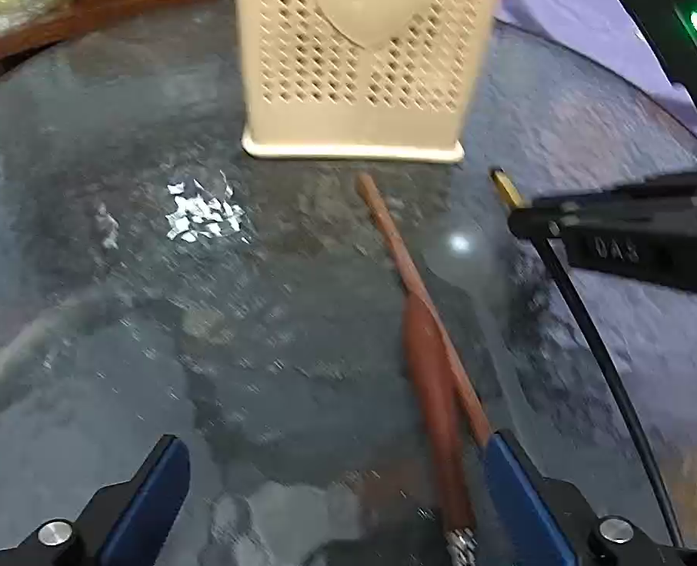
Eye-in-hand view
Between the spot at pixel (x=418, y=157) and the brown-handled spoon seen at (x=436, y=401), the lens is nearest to the brown-handled spoon seen at (x=436, y=401).
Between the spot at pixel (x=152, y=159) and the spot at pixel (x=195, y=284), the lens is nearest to the spot at pixel (x=195, y=284).
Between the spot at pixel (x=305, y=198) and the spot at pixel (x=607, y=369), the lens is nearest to the spot at pixel (x=607, y=369).
